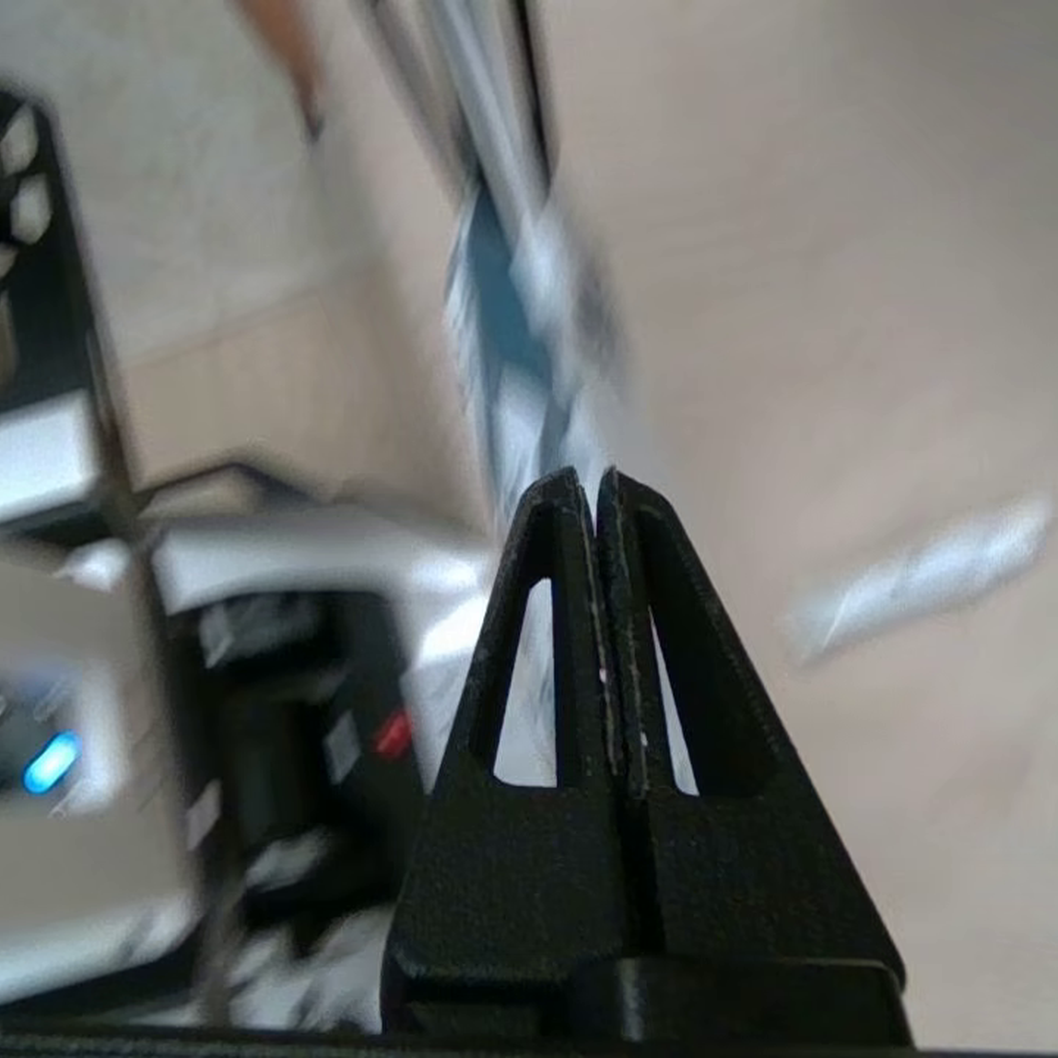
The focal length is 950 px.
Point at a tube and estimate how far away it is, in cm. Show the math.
Position in the image: (919, 572)
Edges: (792, 644), (1051, 521)
Size in the image = sqrt((1051 - 792)^2 + (644 - 521)^2) = 287 px
True size ≈ 8.3 cm
Distance = focal length * true size / size in the image = 950 * 8.3 / 287 = 27.5 cm
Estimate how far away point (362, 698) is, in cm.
84.1
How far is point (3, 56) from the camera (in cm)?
149.1
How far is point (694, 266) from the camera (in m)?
0.312
